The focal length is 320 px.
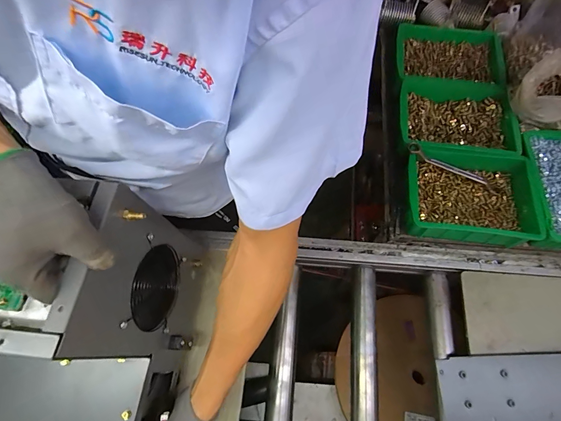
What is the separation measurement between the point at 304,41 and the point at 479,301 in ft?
2.04

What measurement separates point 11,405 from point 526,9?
47.48 inches

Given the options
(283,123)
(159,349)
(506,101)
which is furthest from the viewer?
(506,101)

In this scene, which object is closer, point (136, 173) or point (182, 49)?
point (182, 49)

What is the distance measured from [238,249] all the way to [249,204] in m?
0.10

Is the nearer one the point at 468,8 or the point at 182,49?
the point at 182,49

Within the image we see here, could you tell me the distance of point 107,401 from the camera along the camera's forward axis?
1.382 feet

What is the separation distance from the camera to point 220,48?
0.18m

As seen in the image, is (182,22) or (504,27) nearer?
(182,22)

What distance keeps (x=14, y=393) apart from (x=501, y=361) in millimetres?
741

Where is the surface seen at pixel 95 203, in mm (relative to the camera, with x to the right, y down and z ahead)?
(-189, -7, 348)

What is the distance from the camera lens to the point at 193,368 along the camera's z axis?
21.93 inches

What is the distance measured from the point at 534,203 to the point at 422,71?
1.279 feet

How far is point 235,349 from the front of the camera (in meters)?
0.39

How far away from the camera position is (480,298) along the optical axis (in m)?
0.59

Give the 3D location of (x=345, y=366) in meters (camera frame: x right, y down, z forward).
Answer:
(0.155, 0.365, 0.738)

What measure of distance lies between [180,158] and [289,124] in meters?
0.13

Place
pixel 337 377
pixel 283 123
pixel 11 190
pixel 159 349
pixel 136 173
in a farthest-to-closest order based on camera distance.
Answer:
pixel 337 377 > pixel 159 349 > pixel 136 173 > pixel 11 190 > pixel 283 123

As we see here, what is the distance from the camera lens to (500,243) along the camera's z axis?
59.4cm

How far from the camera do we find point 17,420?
425mm

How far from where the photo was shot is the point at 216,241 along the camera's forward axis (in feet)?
2.17

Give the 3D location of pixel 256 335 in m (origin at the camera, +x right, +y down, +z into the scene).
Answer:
(-0.027, 0.148, 0.381)

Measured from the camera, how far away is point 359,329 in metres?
0.60
